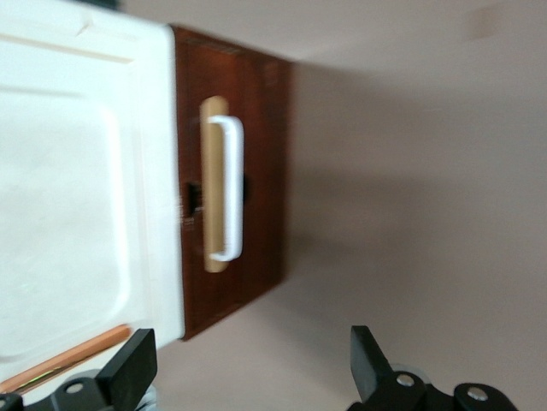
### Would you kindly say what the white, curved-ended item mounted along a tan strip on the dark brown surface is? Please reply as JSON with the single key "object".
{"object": "handle"}

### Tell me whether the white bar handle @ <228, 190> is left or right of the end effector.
Left

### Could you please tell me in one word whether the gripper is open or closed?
Open

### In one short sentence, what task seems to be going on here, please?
The gripper seems to be approaching a handle on a piece of furniture, perhaps to pull it open.

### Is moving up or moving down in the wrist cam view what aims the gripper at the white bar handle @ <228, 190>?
Up

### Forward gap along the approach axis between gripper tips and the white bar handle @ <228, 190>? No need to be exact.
About 21 centimetres

